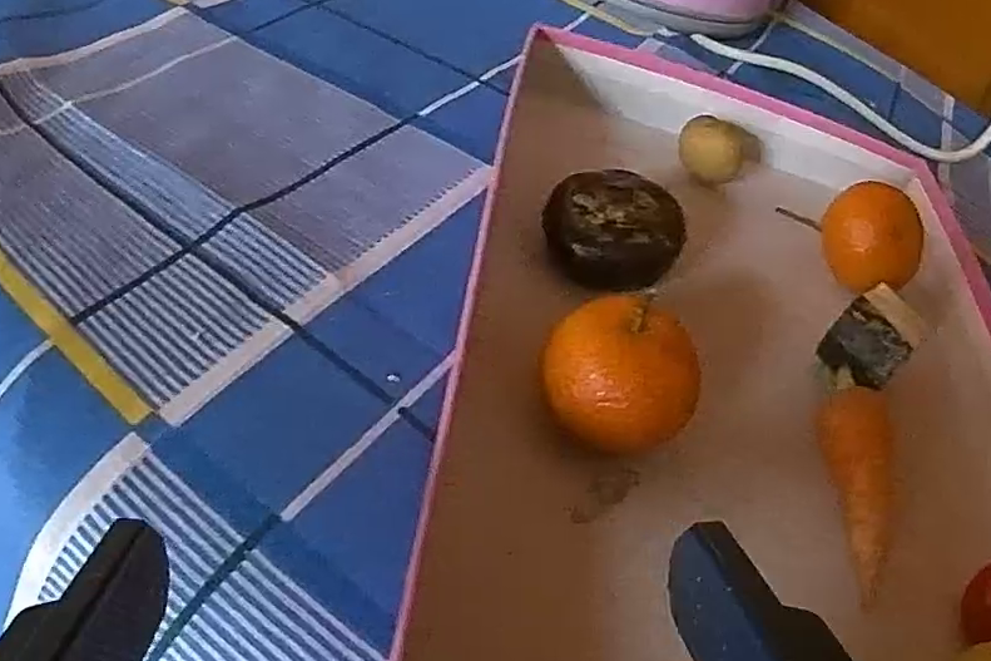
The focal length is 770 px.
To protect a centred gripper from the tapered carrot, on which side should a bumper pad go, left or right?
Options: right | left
right
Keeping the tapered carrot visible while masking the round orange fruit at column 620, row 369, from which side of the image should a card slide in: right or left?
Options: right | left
left
